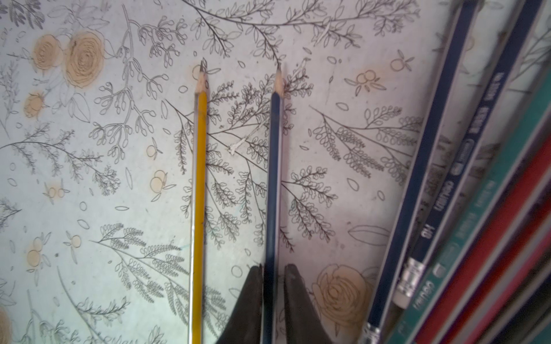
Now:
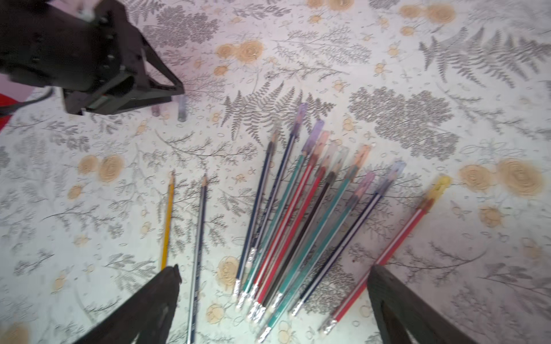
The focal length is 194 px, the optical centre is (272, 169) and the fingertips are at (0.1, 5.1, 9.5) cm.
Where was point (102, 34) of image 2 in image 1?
out of view
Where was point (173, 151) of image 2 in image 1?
[199, 18]
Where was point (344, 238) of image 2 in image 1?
out of view
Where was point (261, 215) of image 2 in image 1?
[434, 180]
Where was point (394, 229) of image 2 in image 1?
out of view
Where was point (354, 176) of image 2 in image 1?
out of view
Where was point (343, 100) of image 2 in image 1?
out of view
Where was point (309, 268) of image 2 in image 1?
out of view
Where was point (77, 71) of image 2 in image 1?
out of view
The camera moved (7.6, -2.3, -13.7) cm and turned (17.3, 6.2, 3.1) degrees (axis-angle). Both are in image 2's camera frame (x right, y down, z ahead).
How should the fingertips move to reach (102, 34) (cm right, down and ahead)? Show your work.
In image 1: out of view, so can't triangulate
Estimated depth ~ 16.2 cm
Right of the camera ~ -14.2 cm
Down from the camera ~ -10.5 cm
Offset = (right, down, depth) - fingertips = (-14.2, -10.5, 16.2) - (0.1, 5.1, 9.5) = (-14.3, -15.6, 6.7) cm
If I closed now, would that point be between the fingertips? no
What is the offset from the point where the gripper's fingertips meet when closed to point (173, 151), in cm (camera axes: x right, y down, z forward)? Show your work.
In image 1: (199, 18)
Lens distortion: small
Corrected for the turn = (199, 18) rotated by (-17.3, -6.2, -3.1) degrees = (182, 96)
Disparity in y = 96 - 151 = -55 px
Pixels from centre = 96 - 169 = -73 px
Depth = (focal length * move down - pixels from centre * move ahead) / disparity = (194 * (-2.3) - (-73) * (-13.7)) / (-55) = (-446.2 - 1000.1) / (-55) = -1446.3 / (-55) = 26.3 cm
Right of the camera ~ -13.3 cm
Down from the camera ~ -2.3 cm
Offset = (right, down, depth) - fingertips = (-13.3, -2.3, 26.3) - (0.1, 5.1, 9.5) = (-13.4, -7.4, 16.8) cm
If I closed now, would that point be between the fingertips? no
